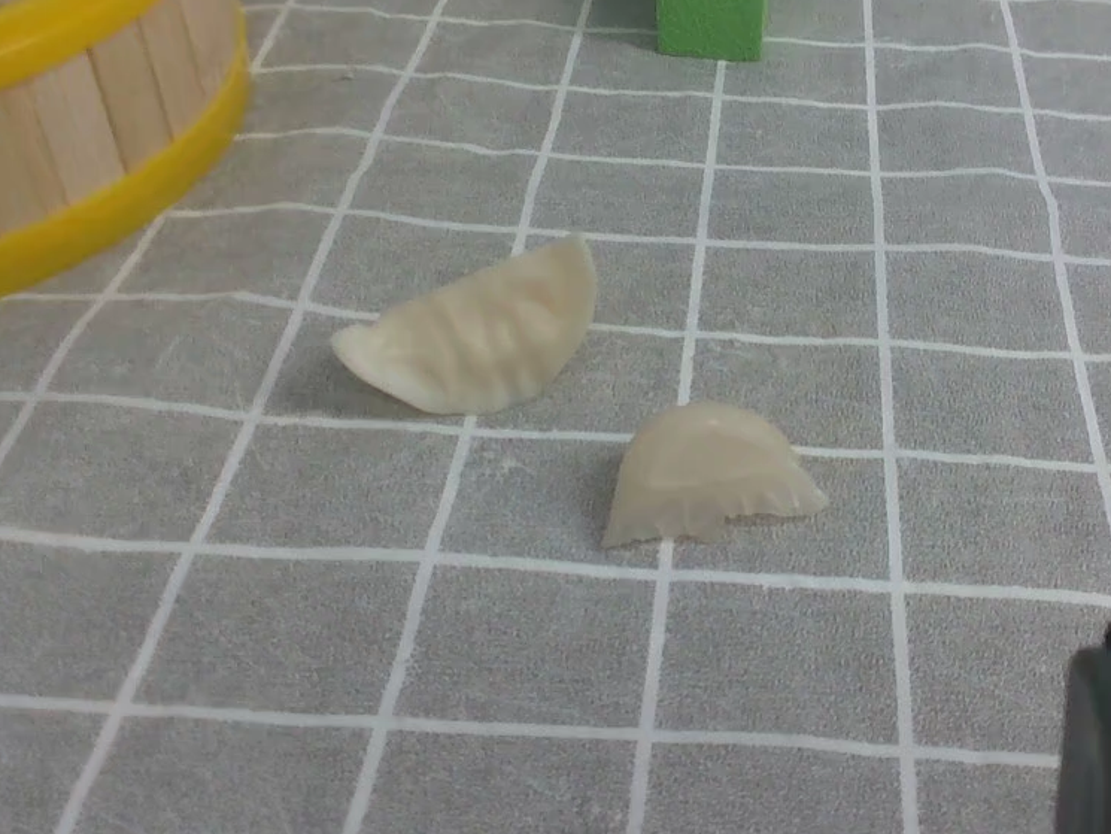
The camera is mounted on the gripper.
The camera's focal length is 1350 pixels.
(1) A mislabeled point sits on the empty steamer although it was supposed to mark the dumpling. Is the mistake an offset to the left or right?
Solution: left
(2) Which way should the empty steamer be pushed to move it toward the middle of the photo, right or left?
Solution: right
